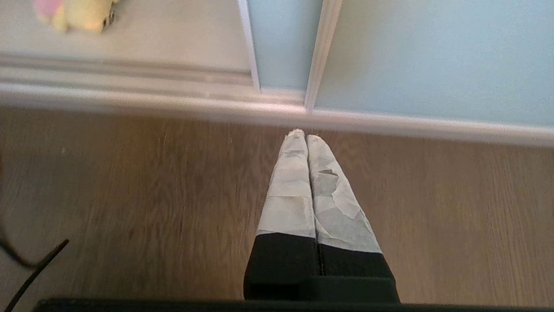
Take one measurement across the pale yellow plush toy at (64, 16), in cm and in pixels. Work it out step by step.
Real size ≈ 16.1 cm
Opposite edges: (37, 16), (113, 16)
Size in pixels = 113 - 37 = 76 px
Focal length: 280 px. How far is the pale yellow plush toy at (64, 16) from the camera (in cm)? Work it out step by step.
Distance from the camera = focal length * real size / size in pixels = 280 * 16.1 / 76 = 59.3 cm
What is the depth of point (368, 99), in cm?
51.8
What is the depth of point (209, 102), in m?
0.61
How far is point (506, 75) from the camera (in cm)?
41.4
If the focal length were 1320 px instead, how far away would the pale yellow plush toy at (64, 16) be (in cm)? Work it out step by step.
Distance from the camera = focal length * real size / size in pixels = 1320 * 16.1 / 76 = 279.6 cm
